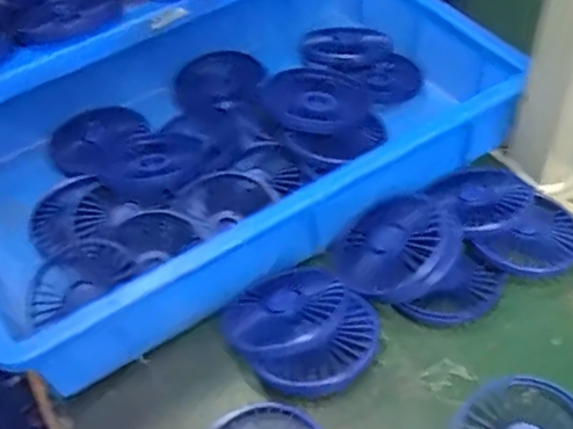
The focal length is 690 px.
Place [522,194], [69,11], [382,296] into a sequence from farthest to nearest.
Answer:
1. [69,11]
2. [522,194]
3. [382,296]

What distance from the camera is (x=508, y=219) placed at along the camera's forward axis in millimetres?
492

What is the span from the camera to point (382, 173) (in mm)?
499

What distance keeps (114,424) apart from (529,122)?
372mm

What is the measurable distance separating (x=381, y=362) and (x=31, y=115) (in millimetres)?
361

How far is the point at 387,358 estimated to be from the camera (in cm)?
46.7

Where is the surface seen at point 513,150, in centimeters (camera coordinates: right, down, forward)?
(18.8, -5.3, 55.4)

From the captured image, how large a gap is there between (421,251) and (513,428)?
130 millimetres

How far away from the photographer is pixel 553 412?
41.1 centimetres

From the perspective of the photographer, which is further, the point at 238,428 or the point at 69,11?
the point at 69,11

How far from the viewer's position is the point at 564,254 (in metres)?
0.483

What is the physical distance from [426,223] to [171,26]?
0.983 feet

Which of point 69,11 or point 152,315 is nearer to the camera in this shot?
point 152,315

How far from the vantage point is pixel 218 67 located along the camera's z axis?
0.689 m

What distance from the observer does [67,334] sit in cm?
42.1

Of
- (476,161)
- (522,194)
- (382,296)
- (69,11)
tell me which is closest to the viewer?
(382,296)

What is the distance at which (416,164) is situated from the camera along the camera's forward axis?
51.3 centimetres

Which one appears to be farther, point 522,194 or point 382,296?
point 522,194

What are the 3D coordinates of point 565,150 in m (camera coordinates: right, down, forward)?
(0.219, -0.051, 0.522)

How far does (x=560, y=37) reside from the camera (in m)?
0.453

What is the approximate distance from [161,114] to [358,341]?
35.4cm

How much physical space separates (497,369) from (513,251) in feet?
0.287

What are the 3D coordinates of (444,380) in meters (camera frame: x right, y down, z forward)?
(0.107, 0.112, 0.449)
